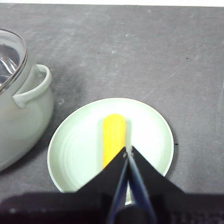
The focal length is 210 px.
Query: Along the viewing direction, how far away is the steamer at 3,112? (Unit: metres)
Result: 0.294 m
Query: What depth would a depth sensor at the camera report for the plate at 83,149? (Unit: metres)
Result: 0.366 m
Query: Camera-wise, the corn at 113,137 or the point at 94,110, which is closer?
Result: the corn at 113,137
